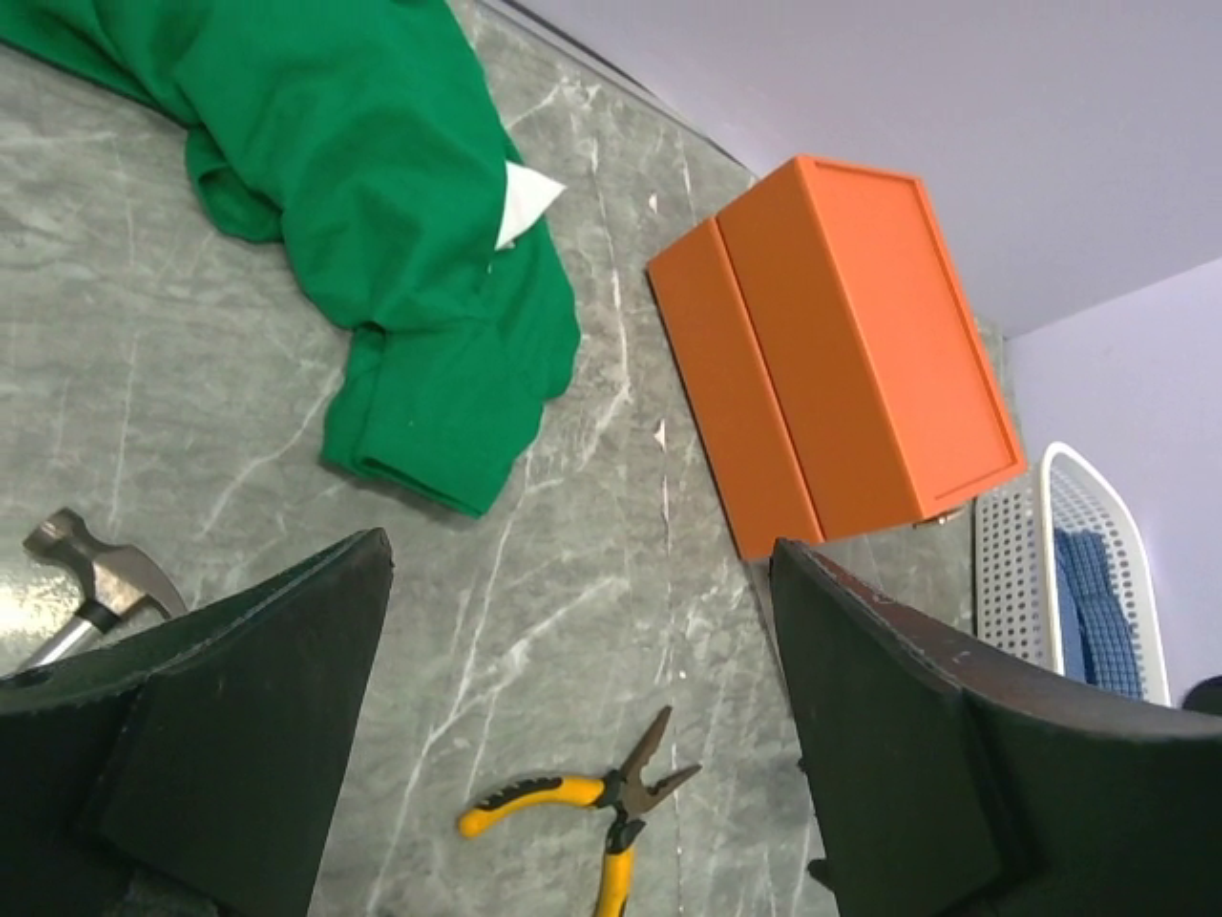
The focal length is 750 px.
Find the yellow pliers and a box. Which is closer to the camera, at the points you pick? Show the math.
Yellow pliers: at (585, 801), depth ≈ 39.5 cm
Box: at (841, 342), depth ≈ 44.6 cm
Comparison: 39.5 < 44.6
Answer: yellow pliers
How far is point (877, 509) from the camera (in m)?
0.444
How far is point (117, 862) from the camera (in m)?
0.070
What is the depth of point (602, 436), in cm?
49.0
